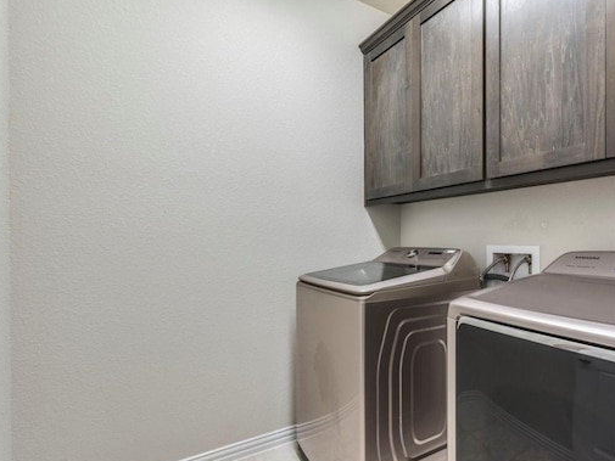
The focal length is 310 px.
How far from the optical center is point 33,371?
4.18 ft

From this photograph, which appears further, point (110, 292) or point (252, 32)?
point (252, 32)

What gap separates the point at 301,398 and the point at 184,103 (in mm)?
1519

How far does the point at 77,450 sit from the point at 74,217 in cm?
94

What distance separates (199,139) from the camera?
157cm

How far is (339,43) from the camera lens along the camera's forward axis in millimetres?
1896

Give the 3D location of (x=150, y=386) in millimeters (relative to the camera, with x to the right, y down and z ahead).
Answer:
(-690, 699, 1445)

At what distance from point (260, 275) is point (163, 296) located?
1.48 feet

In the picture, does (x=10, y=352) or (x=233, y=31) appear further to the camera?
(x=233, y=31)

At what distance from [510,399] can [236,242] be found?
1298mm

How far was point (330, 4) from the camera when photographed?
1.87 metres

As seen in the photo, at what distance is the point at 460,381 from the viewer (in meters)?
0.85

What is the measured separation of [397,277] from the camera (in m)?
1.25

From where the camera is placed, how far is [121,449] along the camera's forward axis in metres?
1.39

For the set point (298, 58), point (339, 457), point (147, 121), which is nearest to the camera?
point (339, 457)

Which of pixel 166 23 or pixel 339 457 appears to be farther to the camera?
pixel 166 23

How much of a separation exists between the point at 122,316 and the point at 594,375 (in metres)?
1.60

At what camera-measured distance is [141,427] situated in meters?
1.42

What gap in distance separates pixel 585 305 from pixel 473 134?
2.60 ft

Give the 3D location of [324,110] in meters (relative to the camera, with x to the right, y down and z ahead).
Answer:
(0.11, -0.70, 1.85)

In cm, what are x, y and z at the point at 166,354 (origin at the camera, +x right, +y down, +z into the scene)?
(-63, 57, 148)

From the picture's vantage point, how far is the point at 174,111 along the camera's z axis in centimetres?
152

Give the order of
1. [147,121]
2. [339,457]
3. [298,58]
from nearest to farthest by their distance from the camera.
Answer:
[339,457] < [147,121] < [298,58]
